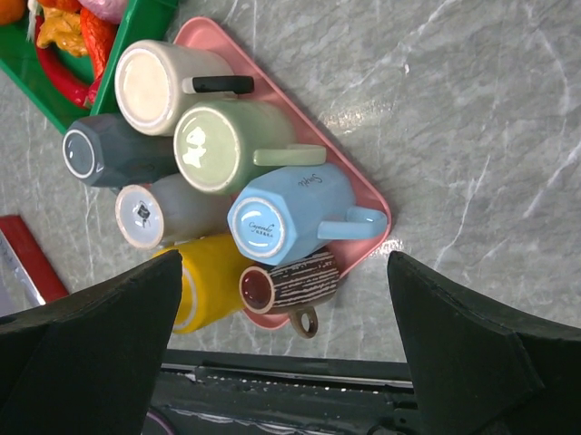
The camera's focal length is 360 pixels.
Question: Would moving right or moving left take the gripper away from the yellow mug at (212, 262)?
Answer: right

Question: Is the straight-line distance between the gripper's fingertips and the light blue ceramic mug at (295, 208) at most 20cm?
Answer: yes

